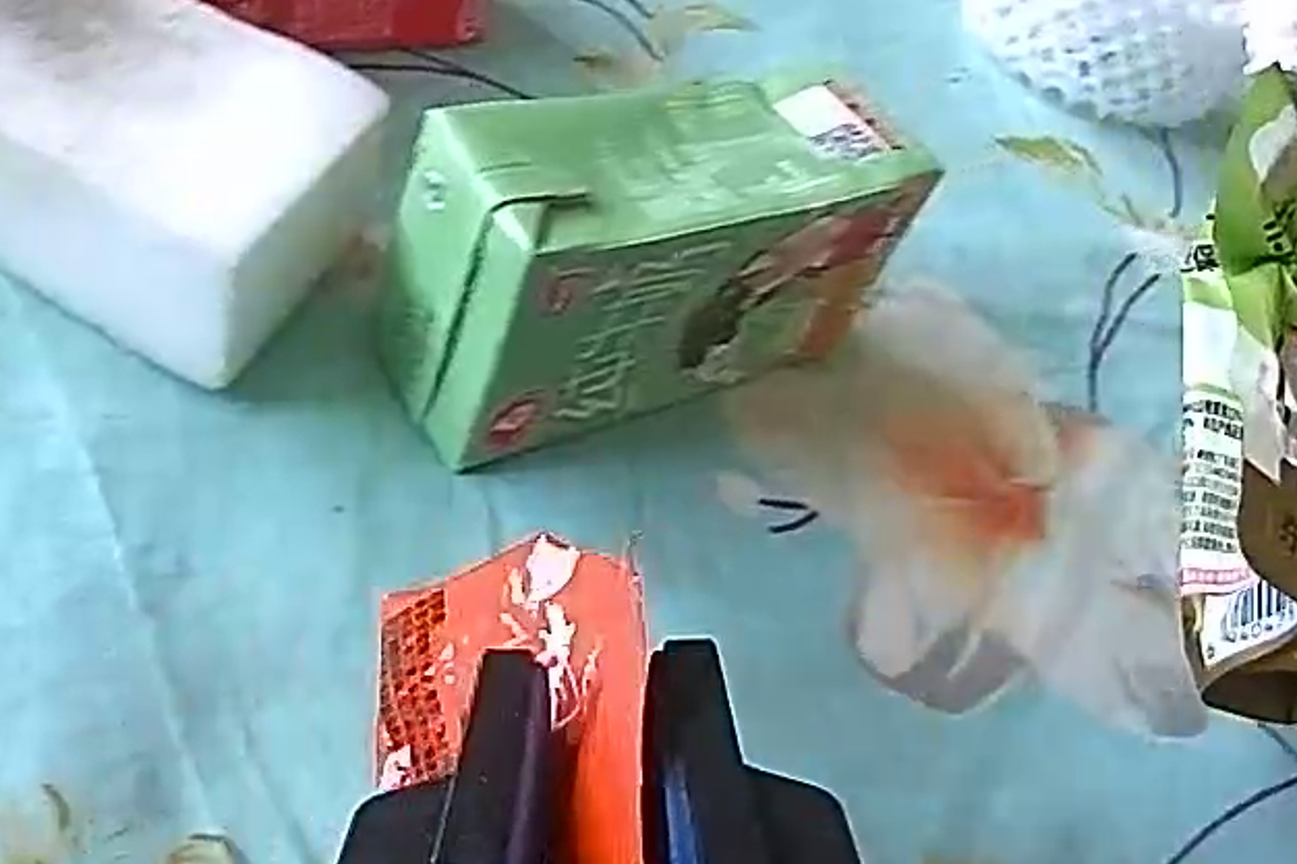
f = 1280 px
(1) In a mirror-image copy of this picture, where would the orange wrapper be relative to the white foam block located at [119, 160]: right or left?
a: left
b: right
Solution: a
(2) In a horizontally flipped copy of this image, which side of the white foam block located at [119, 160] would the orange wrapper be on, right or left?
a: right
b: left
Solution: b
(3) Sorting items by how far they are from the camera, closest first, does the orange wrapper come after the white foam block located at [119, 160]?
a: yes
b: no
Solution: b
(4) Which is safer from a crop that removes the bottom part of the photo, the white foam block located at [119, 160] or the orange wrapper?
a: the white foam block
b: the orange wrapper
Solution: a
